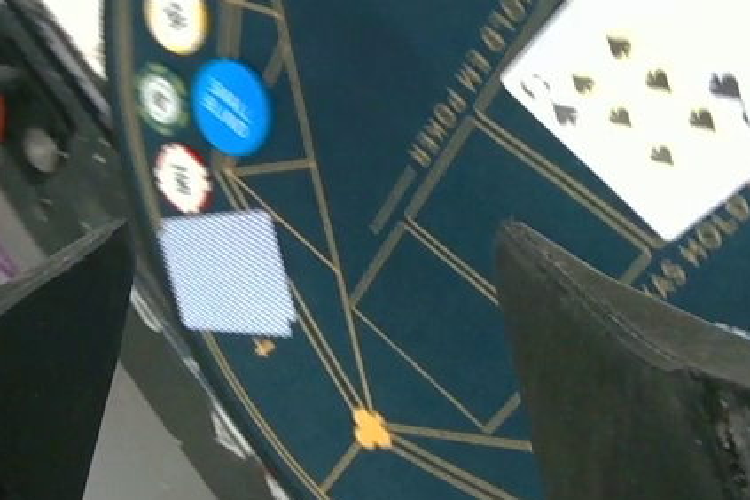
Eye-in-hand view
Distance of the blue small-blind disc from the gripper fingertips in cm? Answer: 22.6
